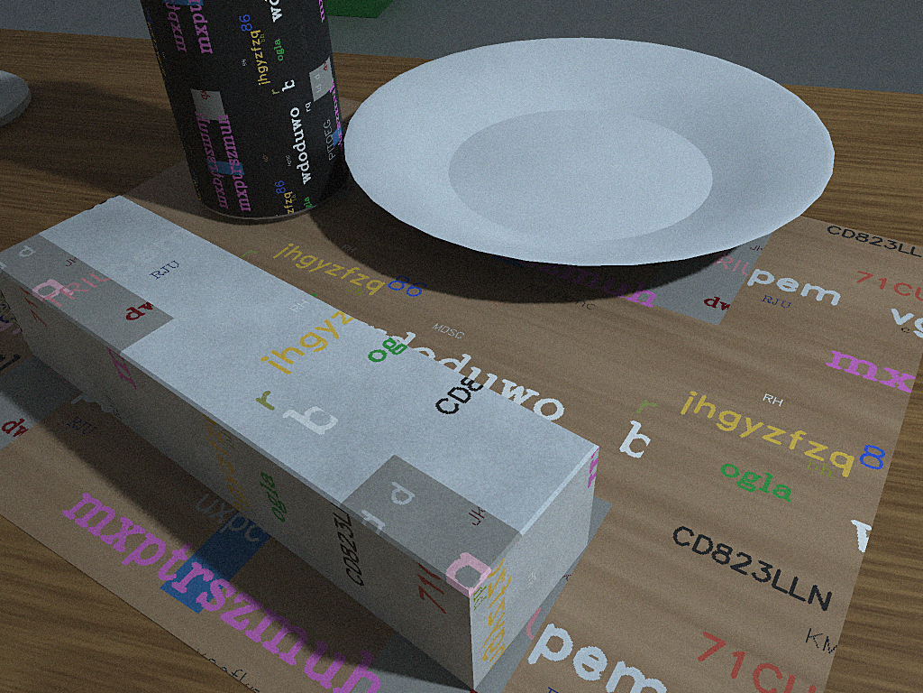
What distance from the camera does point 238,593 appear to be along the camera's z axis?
7.83 inches

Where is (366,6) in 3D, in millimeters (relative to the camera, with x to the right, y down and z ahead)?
(-348, -1241, 2897)

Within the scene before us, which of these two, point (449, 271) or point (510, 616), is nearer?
point (510, 616)

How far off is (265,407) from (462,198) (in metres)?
0.164

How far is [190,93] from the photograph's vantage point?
0.290m

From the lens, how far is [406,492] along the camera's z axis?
17.1 cm

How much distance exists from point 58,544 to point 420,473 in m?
0.108

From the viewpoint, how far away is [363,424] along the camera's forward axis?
186mm

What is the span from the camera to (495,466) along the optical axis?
175 mm

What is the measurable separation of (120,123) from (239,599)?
0.968 feet

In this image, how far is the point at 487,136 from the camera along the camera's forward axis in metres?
0.369

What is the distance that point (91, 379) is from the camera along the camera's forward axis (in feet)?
0.784

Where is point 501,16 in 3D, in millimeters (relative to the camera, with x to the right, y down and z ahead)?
(146, -1202, 2891)

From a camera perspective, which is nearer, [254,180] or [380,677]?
[380,677]

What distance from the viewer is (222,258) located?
239 millimetres

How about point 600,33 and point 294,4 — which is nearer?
point 294,4

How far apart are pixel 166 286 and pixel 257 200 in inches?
3.78

